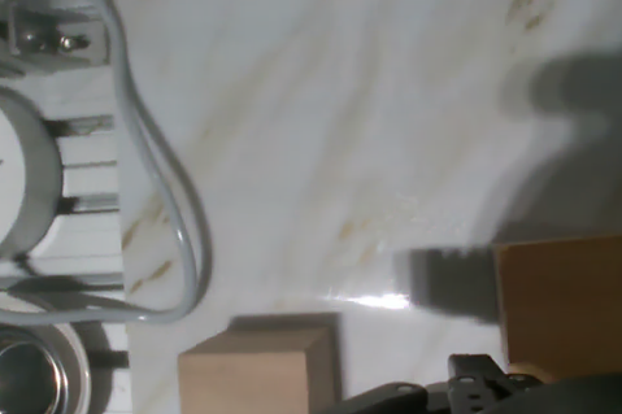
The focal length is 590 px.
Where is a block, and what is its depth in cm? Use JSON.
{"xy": [256, 375], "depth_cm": 26.3}
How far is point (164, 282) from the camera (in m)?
0.329
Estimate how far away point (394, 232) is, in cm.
31.0
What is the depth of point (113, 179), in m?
0.335
